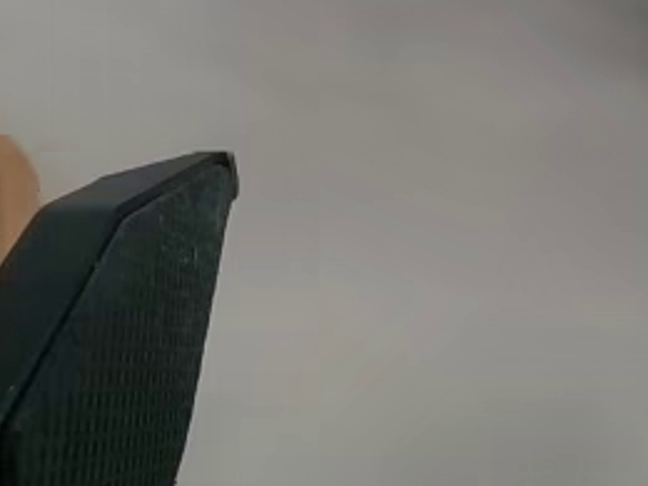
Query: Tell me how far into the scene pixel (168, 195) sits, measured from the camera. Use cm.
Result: 8.7 centimetres
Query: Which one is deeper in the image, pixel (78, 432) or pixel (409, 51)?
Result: pixel (409, 51)
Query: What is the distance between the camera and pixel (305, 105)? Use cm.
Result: 28.6 centimetres
